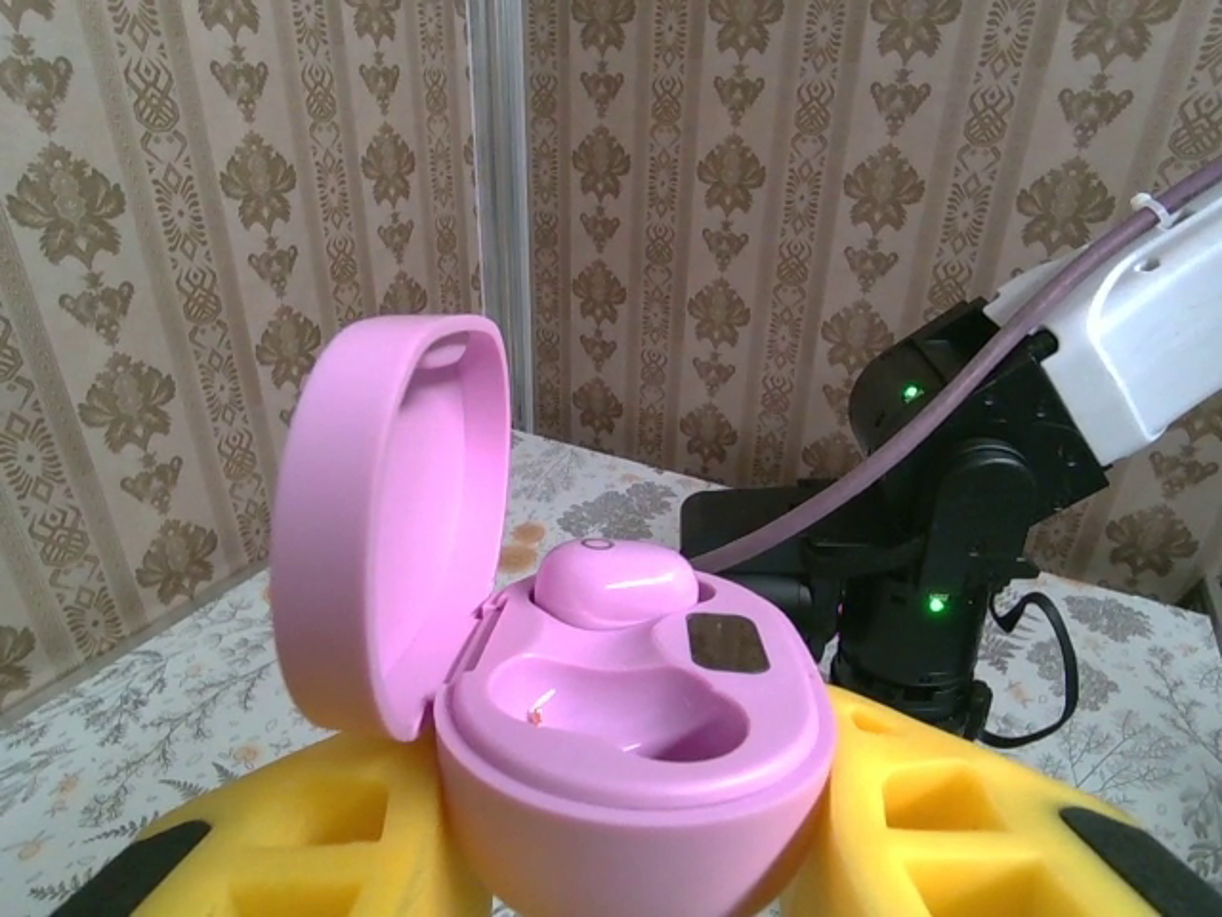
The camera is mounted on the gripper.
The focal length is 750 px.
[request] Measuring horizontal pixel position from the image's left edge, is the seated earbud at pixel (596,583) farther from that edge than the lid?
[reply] yes
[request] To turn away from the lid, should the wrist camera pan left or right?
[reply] right
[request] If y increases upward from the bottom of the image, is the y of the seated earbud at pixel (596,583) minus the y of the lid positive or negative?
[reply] negative
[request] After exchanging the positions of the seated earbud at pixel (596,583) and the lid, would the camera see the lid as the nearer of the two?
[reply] no
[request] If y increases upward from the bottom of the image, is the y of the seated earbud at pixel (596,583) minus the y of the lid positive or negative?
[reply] negative
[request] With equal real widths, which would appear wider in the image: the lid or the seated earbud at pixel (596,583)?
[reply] the lid
